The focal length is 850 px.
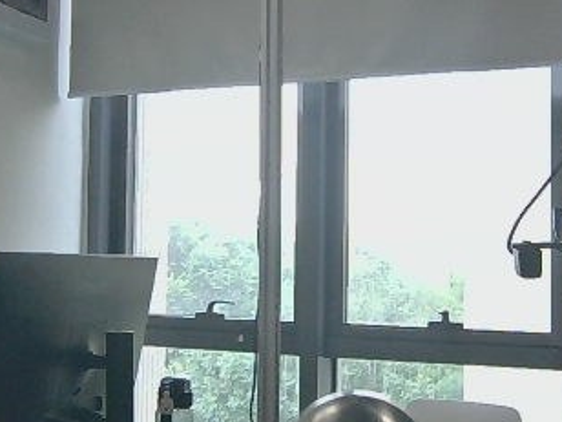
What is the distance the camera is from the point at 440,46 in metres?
2.534

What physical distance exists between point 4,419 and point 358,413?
3.468ft

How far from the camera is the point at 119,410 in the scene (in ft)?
4.081

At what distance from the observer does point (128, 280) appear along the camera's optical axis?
140.2cm

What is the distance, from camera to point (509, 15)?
8.087ft

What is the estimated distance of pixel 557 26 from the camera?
2414mm

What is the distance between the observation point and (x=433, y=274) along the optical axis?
8.986 ft

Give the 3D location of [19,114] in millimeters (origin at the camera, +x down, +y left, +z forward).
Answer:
(-313, 846, 2768)

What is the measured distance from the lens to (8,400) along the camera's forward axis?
43.57 inches

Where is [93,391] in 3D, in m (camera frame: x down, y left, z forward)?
(0.280, 0.290, 1.320)

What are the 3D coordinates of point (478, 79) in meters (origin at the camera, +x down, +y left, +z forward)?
(-0.420, -0.633, 2.709)

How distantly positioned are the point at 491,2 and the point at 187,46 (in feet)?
3.247

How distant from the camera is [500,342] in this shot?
2637 mm

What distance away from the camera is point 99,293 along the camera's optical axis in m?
1.306

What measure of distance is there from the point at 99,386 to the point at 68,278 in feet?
0.694
